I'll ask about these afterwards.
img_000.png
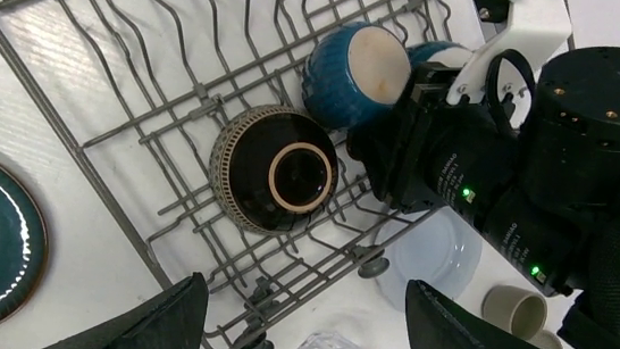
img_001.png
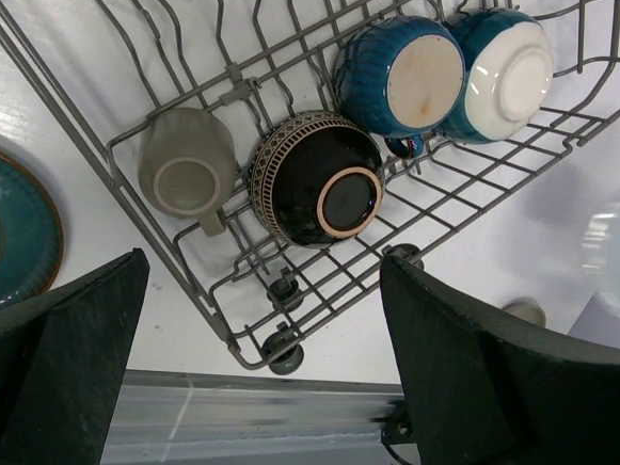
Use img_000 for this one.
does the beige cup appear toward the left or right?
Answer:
right
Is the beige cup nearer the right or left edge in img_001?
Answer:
left
